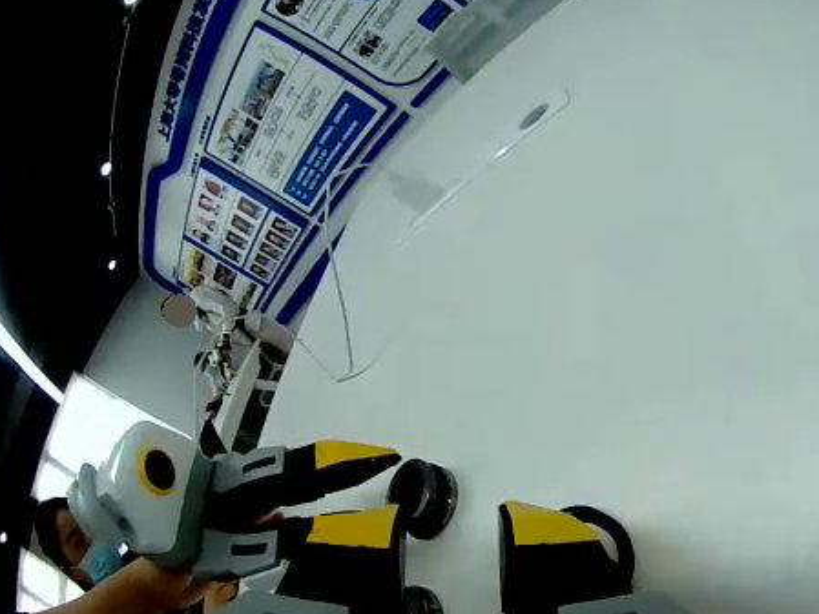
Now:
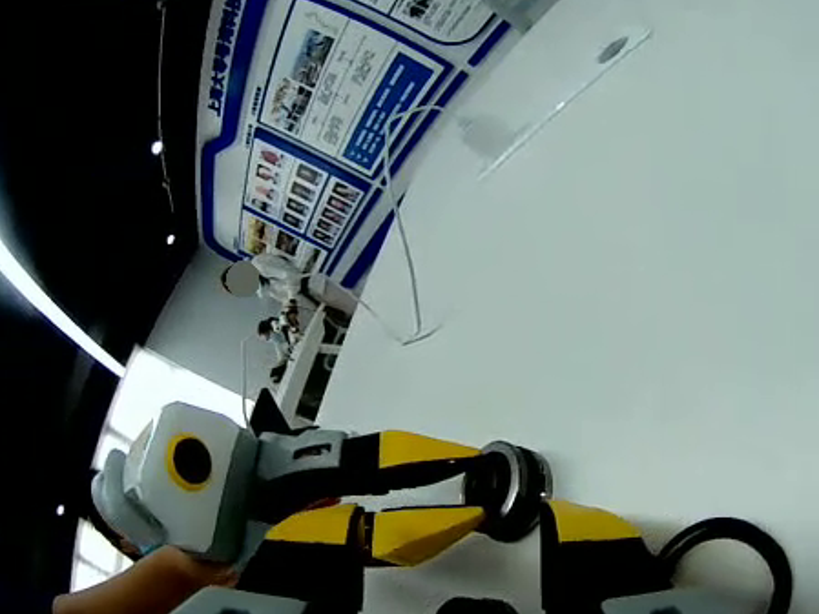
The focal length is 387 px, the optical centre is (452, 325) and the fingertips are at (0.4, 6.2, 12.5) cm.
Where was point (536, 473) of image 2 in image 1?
[444, 484]
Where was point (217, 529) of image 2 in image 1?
[179, 532]
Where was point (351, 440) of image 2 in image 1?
[291, 451]
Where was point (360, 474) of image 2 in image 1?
[301, 480]
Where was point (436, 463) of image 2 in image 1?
[363, 463]
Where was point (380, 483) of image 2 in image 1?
[317, 490]
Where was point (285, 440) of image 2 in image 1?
[235, 457]
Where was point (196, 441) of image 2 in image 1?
[162, 453]
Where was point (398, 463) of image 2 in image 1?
[333, 464]
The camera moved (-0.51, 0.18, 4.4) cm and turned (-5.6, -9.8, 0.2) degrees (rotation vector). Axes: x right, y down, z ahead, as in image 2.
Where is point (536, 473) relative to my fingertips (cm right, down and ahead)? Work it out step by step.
Same point in image 1: (444, 484)
Lens distortion: small
Corrected for the turn = (444, 484) rotated by (5.6, 9.8, -0.2) degrees = (510, 443)
Parallax in y = 443 - 473 = -30 px
Pixels from centre = 443 - 325 = 118 px
Depth = (focal length * move down - pixels from centre * move ahead) / parallax = (387 * 0.18 - 118 * 4.4) / (-30) = (69.66 - 519.2) / (-30) = -449.54 / (-30) = 15.0 cm
Right of the camera ≈ 3.5 cm
Down from the camera ≈ 6.2 cm
From the fingertips = (right, down, depth) - fingertips = (3.5, 6.2, 15.0) - (0.4, 6.2, 12.5) = (3.1, 0.0, 2.5) cm
Between the fingers? no
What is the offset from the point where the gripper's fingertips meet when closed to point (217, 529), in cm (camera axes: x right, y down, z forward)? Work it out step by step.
Same point in image 1: (179, 532)
Lens distortion: too large to triangulate
Depth ≈ 13.2 cm
Right of the camera ≈ -10.5 cm
Down from the camera ≈ 9.2 cm
From the fingertips = (right, down, depth) - fingertips = (-10.5, 9.2, 13.2) - (0.4, 6.2, 12.5) = (-10.9, 3.0, 0.7) cm
Between the fingers? no
